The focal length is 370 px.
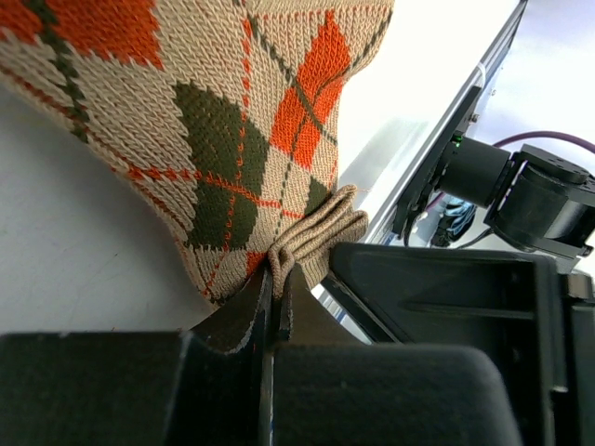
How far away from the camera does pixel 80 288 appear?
0.078m

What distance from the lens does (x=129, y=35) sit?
0.184 ft

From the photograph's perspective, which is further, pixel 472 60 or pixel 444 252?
pixel 472 60

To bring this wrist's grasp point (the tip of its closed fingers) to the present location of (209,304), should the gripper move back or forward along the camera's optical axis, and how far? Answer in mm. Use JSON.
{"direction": "back", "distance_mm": 25}

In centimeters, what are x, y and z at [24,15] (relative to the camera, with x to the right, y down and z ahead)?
(-3.6, -2.8, 4.7)

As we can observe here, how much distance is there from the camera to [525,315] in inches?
5.31

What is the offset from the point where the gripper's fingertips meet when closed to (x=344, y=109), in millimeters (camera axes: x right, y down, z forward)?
(26, -66, 3)

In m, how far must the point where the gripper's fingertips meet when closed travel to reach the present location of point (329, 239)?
0.025

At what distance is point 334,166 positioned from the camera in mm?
140

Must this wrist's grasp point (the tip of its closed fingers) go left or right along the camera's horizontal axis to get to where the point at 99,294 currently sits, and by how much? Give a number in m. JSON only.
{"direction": "left", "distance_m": 0.039}

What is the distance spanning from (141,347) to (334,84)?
91 mm

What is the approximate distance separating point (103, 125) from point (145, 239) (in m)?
0.034

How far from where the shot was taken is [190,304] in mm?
118

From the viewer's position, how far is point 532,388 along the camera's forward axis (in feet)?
0.430

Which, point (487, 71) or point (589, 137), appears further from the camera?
point (589, 137)

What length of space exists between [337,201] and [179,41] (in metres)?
0.101

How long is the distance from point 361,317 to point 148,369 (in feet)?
0.452

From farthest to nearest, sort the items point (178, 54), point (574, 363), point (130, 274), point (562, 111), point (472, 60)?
point (562, 111)
point (472, 60)
point (574, 363)
point (130, 274)
point (178, 54)

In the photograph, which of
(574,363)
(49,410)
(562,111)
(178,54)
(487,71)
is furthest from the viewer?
(562,111)

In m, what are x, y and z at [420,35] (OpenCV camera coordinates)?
(0.067, -0.102, 0.193)

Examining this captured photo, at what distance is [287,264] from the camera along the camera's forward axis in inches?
5.18

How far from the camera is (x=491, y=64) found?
466 millimetres

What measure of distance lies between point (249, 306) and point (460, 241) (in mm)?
910

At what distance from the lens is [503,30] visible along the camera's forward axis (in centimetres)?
43.2

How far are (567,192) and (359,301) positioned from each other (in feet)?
0.888

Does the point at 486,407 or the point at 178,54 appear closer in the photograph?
the point at 486,407

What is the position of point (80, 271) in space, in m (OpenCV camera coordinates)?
(-0.046, 0.010, 0.076)
